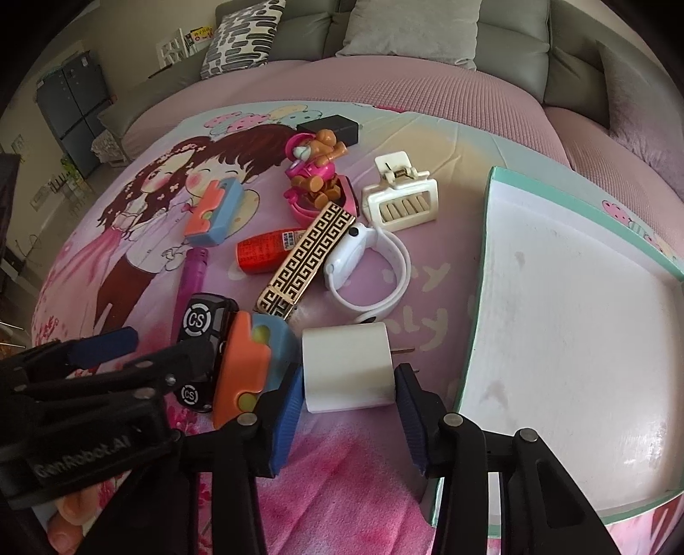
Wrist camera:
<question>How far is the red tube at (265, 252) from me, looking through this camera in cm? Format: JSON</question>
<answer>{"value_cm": 16.3}</answer>
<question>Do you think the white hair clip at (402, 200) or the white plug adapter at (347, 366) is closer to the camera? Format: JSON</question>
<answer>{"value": "white plug adapter"}</answer>
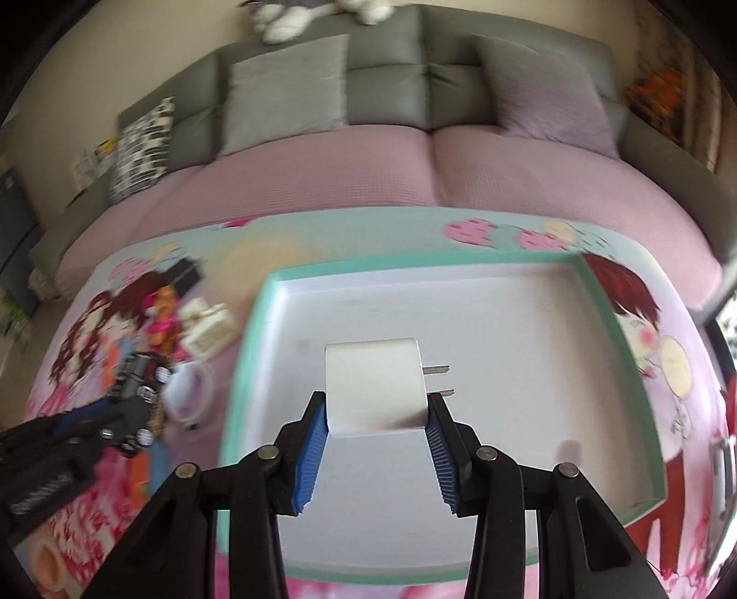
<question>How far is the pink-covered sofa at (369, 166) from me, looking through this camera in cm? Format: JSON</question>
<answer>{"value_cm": 45.5}</answer>
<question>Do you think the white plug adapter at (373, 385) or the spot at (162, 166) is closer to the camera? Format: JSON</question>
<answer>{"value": "white plug adapter at (373, 385)"}</answer>
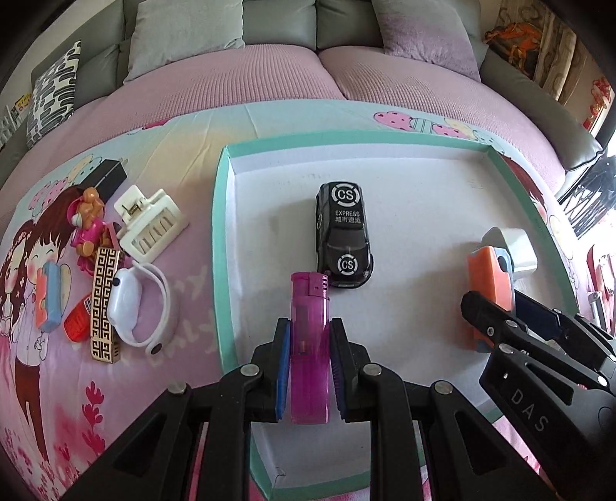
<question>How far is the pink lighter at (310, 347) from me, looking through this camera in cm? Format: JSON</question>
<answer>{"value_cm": 11.4}</answer>
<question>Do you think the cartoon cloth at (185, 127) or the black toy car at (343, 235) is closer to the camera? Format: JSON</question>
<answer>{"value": "black toy car"}</answer>
